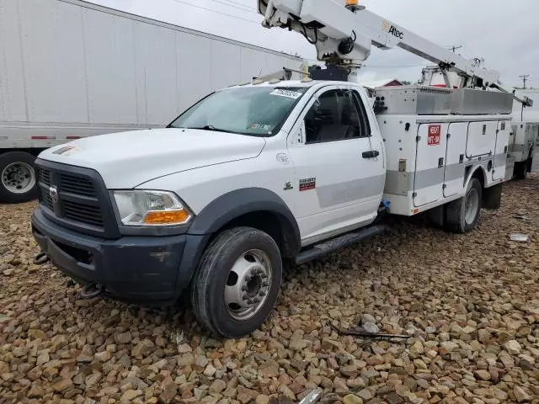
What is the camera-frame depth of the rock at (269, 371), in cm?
299.3
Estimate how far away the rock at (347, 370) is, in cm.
300.0
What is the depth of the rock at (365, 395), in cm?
275.7
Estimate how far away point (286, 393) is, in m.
2.775
